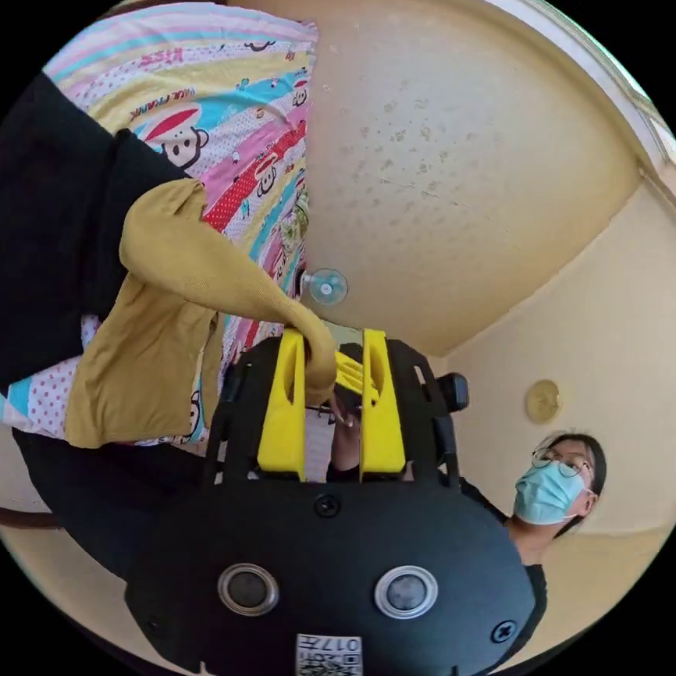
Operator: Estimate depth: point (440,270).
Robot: about 1.71 meters
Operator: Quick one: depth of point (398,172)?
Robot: about 1.08 meters
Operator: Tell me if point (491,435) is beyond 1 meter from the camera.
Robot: yep
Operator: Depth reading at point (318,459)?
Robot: about 2.40 meters
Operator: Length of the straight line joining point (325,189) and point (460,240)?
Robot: about 1.05 meters
